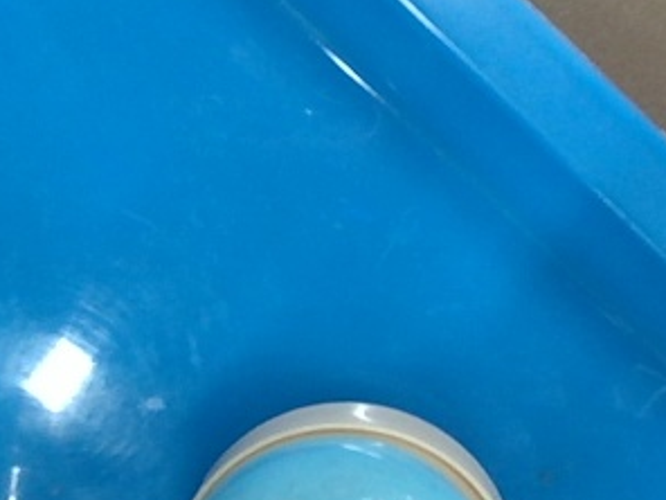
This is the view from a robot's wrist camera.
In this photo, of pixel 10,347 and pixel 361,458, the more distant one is pixel 10,347.
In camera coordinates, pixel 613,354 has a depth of 6.5 in.
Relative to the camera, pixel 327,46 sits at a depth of 6.5 in.
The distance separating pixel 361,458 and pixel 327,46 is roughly 3.0 in.
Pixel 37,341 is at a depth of 6.9 in.
